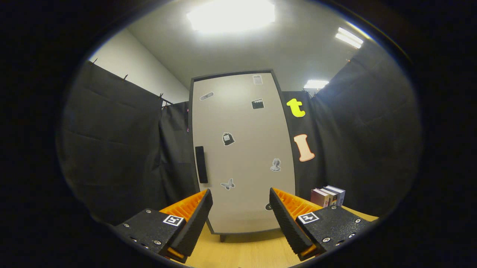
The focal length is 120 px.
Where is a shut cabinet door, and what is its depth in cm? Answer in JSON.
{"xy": [246, 193], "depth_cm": 38.3}
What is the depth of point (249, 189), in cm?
38.6
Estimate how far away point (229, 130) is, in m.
0.418
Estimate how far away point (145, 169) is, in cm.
93.1
